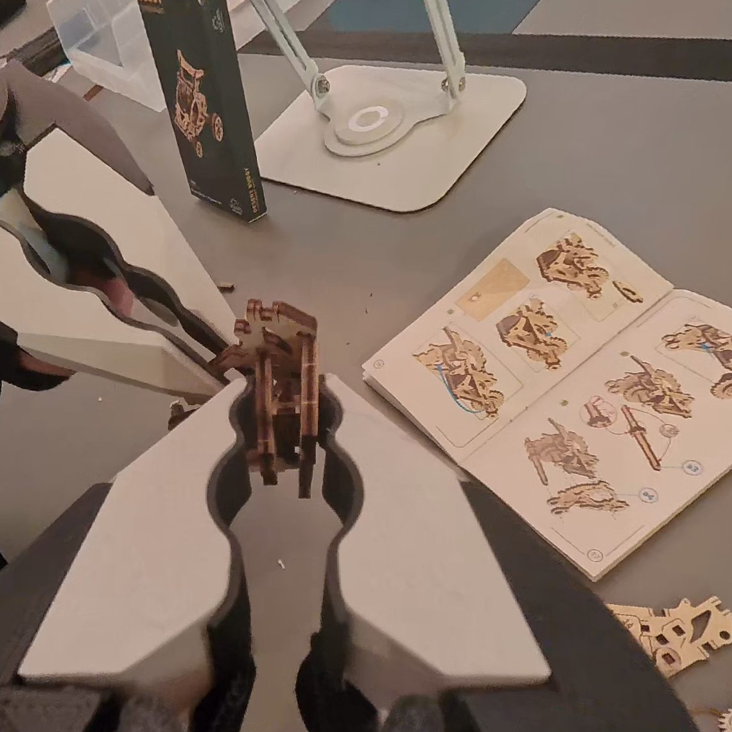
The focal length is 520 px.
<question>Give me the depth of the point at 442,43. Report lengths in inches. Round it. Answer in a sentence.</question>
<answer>Relative to the camera, the point at 442,43 sits at a depth of 17 in.</answer>
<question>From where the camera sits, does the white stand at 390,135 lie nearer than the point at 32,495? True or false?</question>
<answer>False.</answer>
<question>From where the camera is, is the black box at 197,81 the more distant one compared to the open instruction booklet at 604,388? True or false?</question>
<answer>True.</answer>
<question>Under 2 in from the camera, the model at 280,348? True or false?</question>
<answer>False.</answer>
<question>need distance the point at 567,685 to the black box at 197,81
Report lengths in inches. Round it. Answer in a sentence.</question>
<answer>Measured in 3D, the distance from the point at 567,685 to the black box at 197,81 is 18 in.</answer>
